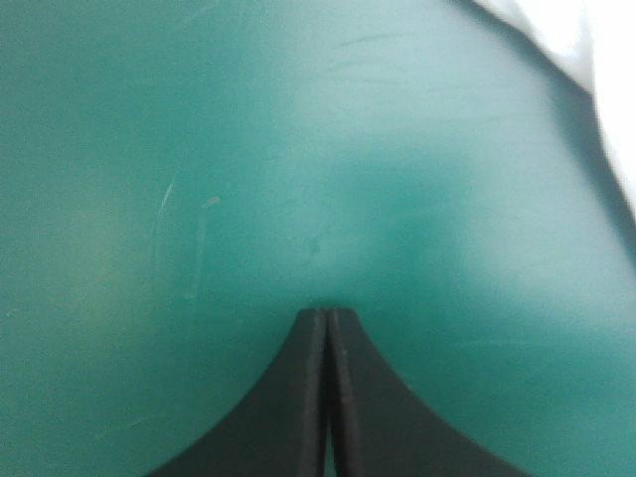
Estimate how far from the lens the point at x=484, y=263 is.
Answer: The camera is separated from the point at x=484, y=263 by 115 millimetres.
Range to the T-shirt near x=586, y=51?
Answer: The camera sees the T-shirt near x=586, y=51 at a depth of 103 millimetres.
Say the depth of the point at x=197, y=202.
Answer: The camera's distance to the point at x=197, y=202 comes out to 124 millimetres.
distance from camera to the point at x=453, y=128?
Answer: Relative to the camera, the point at x=453, y=128 sits at a depth of 114 millimetres.
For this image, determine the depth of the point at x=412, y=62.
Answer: Relative to the camera, the point at x=412, y=62 sits at a depth of 114 millimetres.
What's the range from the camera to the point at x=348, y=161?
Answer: The range from the camera to the point at x=348, y=161 is 118 millimetres.
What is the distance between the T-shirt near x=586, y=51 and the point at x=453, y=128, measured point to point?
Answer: Measured in 3D, the distance from the T-shirt near x=586, y=51 to the point at x=453, y=128 is 30 millimetres.
